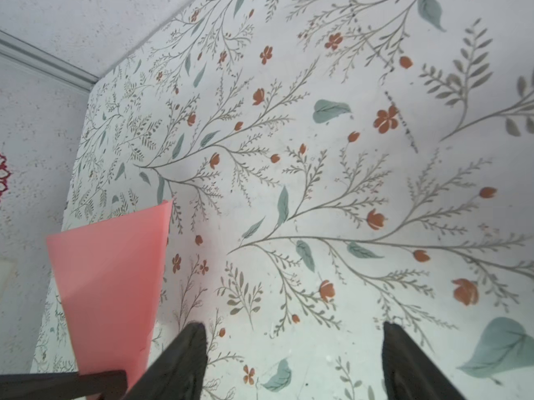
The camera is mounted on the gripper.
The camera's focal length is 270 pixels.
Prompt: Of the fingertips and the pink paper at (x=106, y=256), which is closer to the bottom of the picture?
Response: the fingertips

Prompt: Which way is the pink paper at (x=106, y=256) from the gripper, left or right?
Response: left

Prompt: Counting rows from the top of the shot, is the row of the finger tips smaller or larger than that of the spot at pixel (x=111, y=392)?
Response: smaller

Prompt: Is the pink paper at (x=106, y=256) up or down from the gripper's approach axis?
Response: down

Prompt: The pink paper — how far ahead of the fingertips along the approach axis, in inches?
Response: around 3.5 inches

